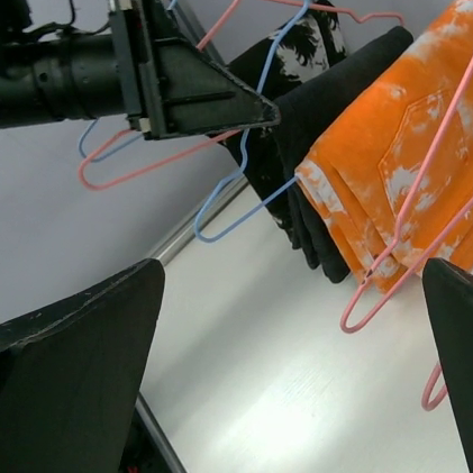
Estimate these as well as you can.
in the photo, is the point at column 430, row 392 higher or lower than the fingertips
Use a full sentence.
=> In the photo, the point at column 430, row 392 appears lower than the fingertips.
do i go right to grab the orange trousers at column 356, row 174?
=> yes
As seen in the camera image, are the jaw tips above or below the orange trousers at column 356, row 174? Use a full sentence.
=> The jaw tips appear below the orange trousers at column 356, row 174 in the camera image.
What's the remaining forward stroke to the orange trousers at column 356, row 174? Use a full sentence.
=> The orange trousers at column 356, row 174 lies ahead of the gripper tips, along the gripper axis, by 0.223 meters.
